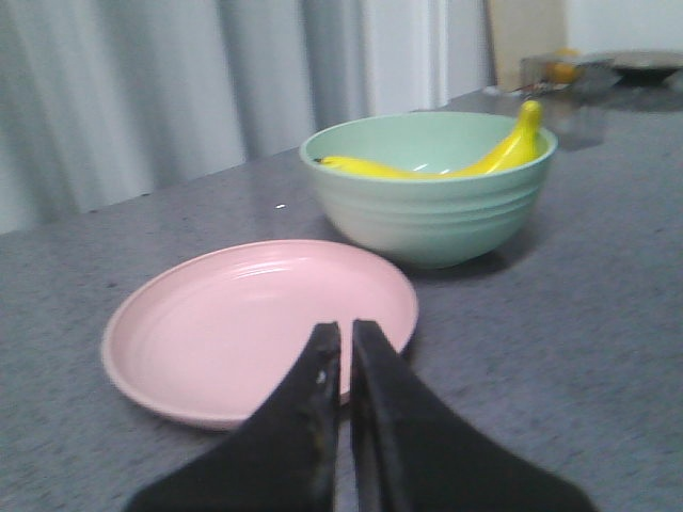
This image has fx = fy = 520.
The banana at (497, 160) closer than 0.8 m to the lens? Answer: Yes.
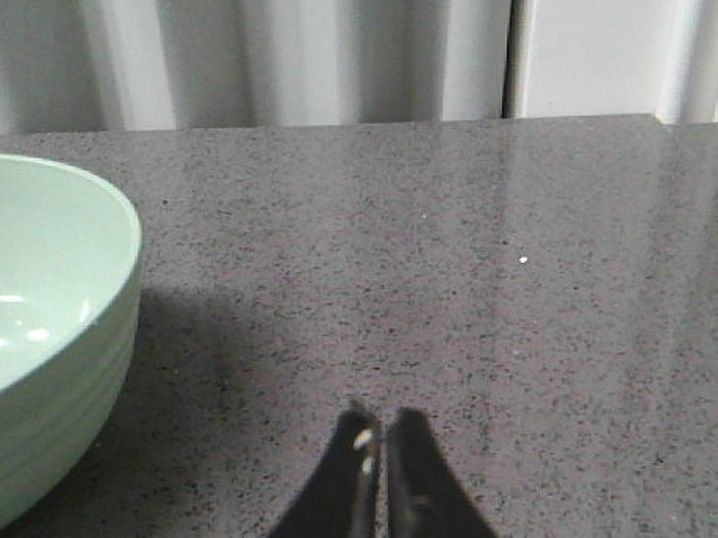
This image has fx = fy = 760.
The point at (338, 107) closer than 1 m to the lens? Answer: Yes.
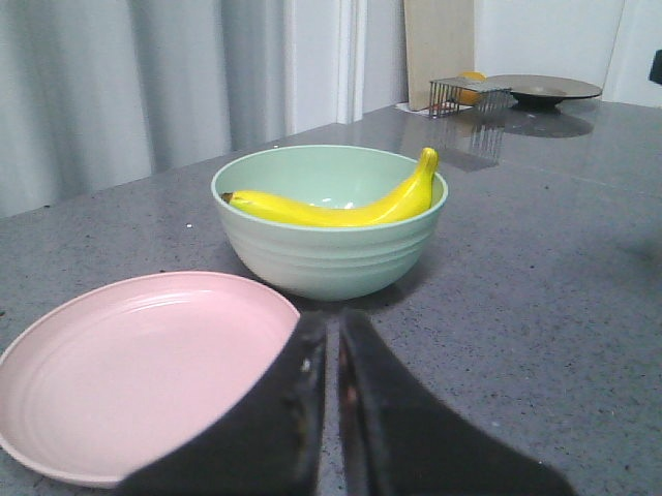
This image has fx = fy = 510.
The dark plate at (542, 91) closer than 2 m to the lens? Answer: Yes.
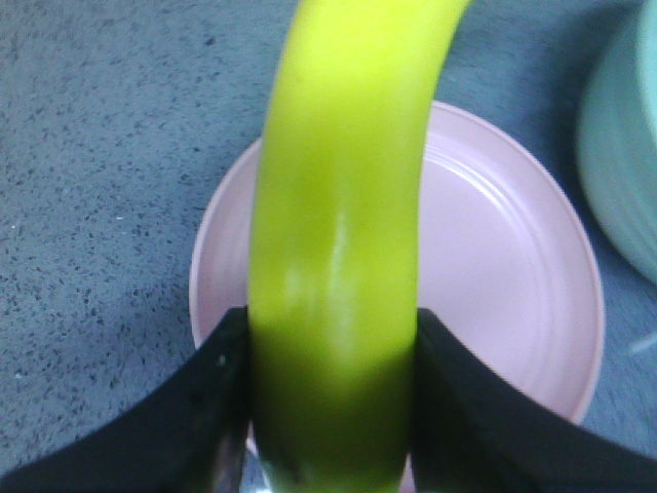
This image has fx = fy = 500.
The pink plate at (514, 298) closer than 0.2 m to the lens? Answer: No.
